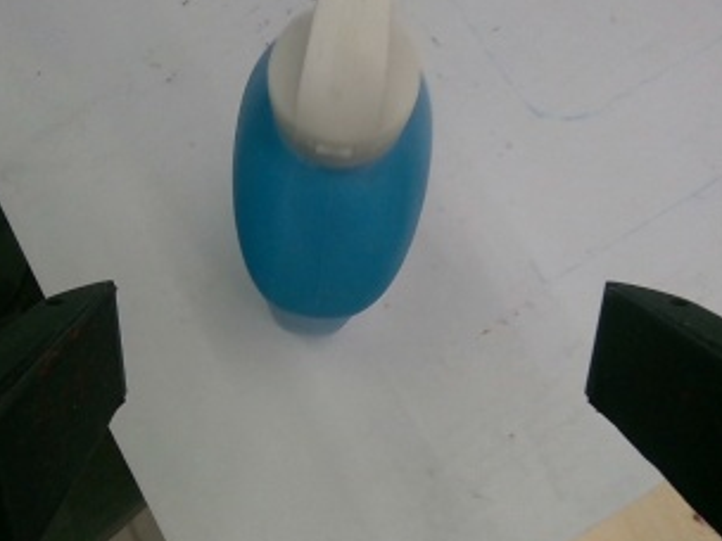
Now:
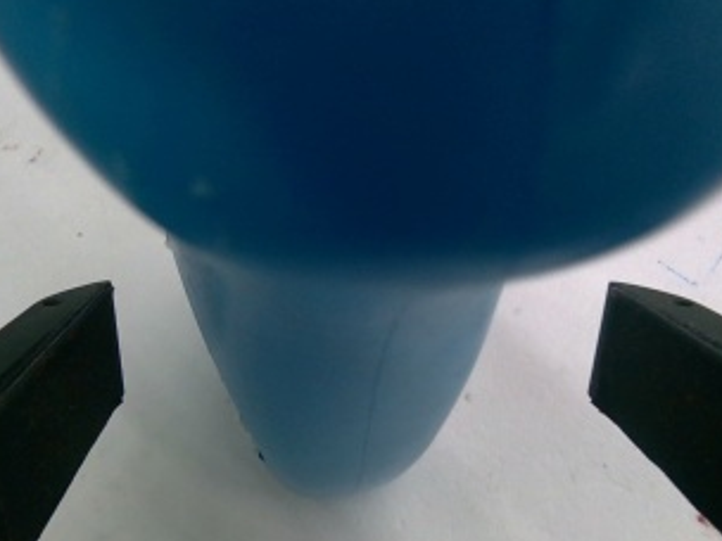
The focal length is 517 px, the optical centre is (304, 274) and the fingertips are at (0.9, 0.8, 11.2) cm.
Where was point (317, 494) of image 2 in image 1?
[293, 336]
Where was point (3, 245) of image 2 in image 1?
[145, 139]
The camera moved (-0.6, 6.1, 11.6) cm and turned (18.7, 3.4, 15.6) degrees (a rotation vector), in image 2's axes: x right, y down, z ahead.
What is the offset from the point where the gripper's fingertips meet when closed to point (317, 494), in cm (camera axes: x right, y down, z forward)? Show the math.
Same point in image 1: (293, 336)
Lens distortion: small, but the parallax is too slight for a reliable depth
Estimated depth ≈ 15.0 cm
Right of the camera = (x - centre x) · depth / focal length = (317 - 304) · 15.0 / 517 = 0.4 cm
Down from the camera = (y - centre y) · depth / focal length = (494 - 274) · 15.0 / 517 = 6.4 cm
Offset = (right, down, depth) - fingertips = (0.4, 6.4, 15.0) - (0.9, 0.8, 11.2) = (-0.5, 5.6, 3.8) cm
Between the fingers? no
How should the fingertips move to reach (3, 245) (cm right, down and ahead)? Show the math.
Same point in image 1: (145, 139)
Lens distortion: small
Without the rotation = (145, 139) rotated by (-18.7, -3.4, -15.6) degrees = (106, 360)
Parallax in y = 360 - 245 = 115 px
Pixels from centre = 360 - 274 = 86 px
Depth = (focal length · move down - pixels from centre · move ahead) / parallax = (517 · 6.1 - 86 · 11.6) / 115 = (3153.7 - 997.6) / 115 = 2156.1 / 115 = 18.7 cm
Right of the camera = (x - centre x) · depth / focal length = (3 - 304) · 18.7 / 517 = -10.9 cm
Down from the camera = (y - centre y) · depth / focal length = (245 - 274) · 18.7 / 517 = -1.0 cm
Offset = (right, down, depth) - fingertips = (-10.9, -1.0, 18.7) - (0.9, 0.8, 11.2) = (-11.8, -1.8, 7.5) cm
Between the fingers? no
